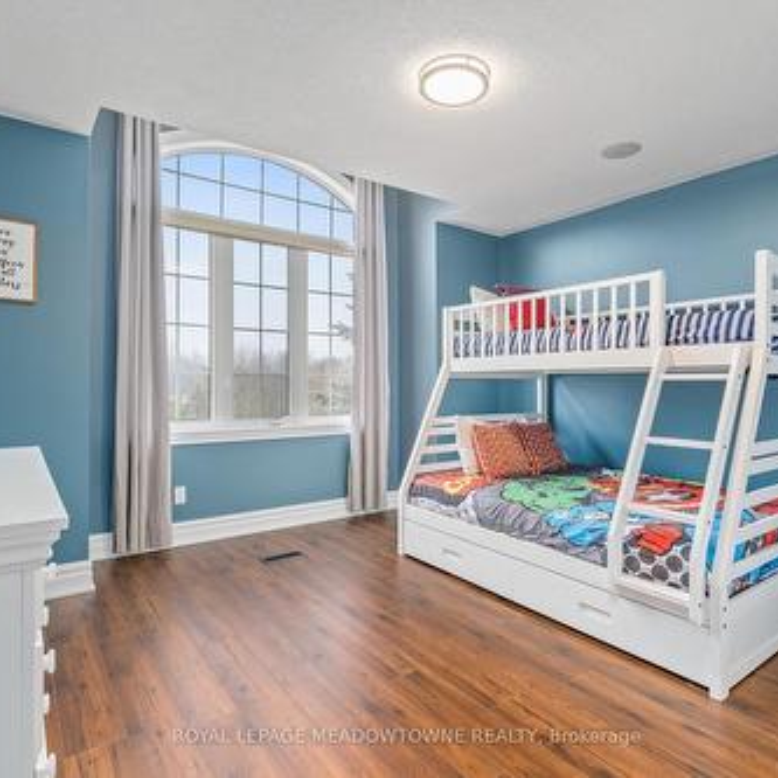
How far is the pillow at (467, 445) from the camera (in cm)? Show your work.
Opposite edges: (467, 416), (466, 472)
Real size ≈ 37.3 cm
Size in the image = √((467 - 466)² + (472 - 416)²) = 56 px
Focal length ≈ 530 px
Distance = focal length × real size / size in the image = 530 × 37.3 / 56 = 353.0 cm
